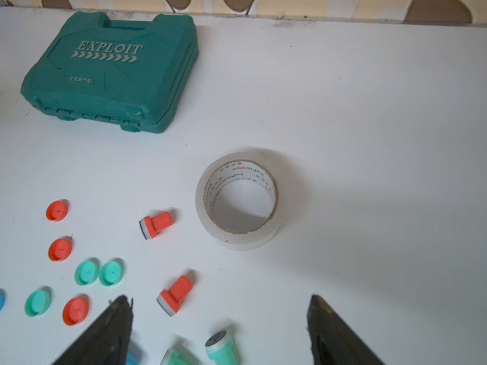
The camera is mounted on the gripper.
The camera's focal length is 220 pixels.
Does the gripper lie to the right of the green case at (111, 72) in the frame?
=> yep
is the gripper left of the red cap at (58, 209)?
=> nope
Considering only the vertical axis of the image, is the green case at (111, 72) down or up from the red cap at (58, 209)?
=> up
